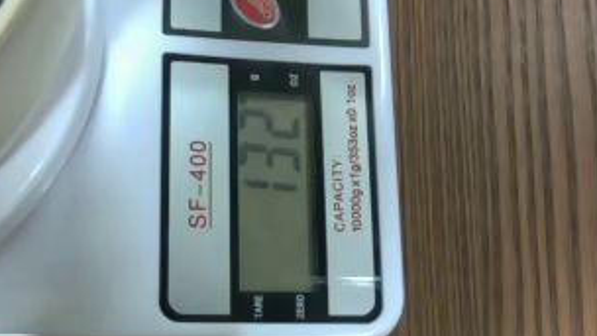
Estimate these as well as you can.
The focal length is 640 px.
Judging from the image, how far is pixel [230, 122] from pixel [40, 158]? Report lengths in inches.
They're about 1.9 inches apart.

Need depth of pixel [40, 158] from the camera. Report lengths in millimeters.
Roughly 138 millimeters from the viewpoint.

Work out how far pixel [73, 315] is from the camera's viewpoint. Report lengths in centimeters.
Approximately 14.1 centimeters.

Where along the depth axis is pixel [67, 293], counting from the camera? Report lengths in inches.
That's 5.6 inches.

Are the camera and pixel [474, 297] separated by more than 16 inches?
no

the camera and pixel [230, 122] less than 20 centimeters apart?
yes

